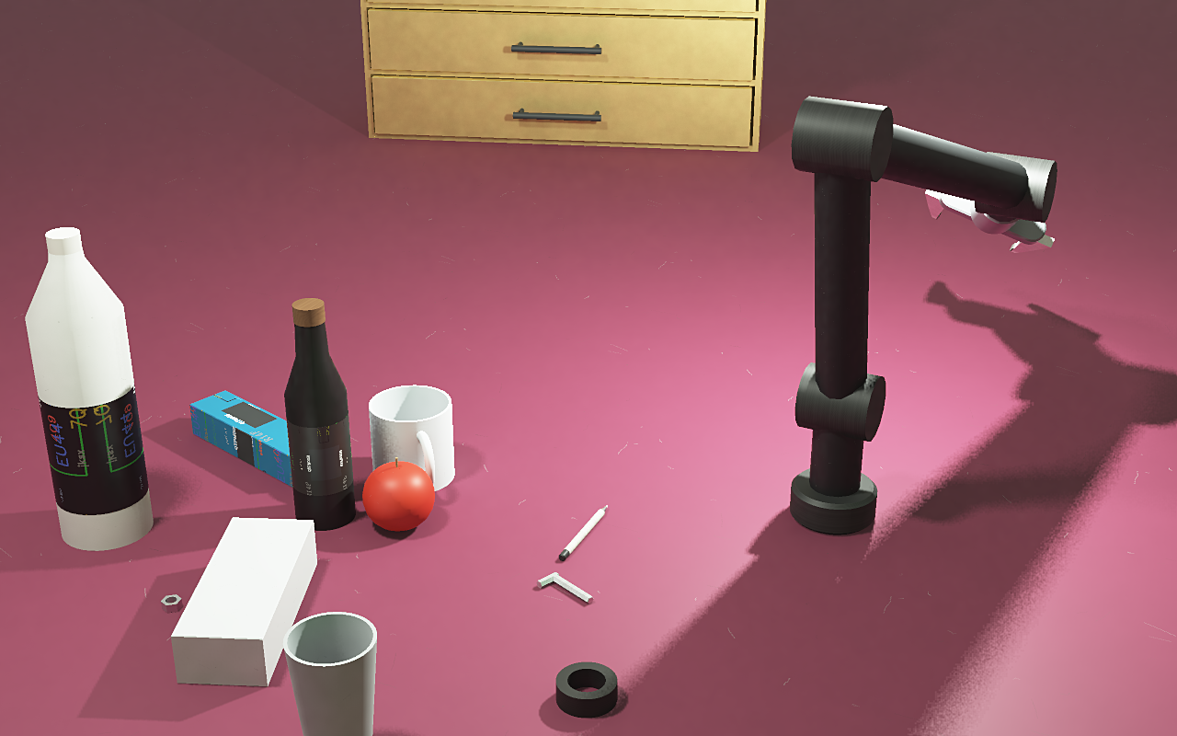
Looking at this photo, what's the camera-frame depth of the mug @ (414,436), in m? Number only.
1.6
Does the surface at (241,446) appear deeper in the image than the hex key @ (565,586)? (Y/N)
Y
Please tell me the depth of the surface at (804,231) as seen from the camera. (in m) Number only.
2.3
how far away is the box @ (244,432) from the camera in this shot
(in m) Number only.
1.7
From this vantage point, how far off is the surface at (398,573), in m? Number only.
1.5
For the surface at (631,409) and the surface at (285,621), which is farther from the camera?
surface at (631,409)
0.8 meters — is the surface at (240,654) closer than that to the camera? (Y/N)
N
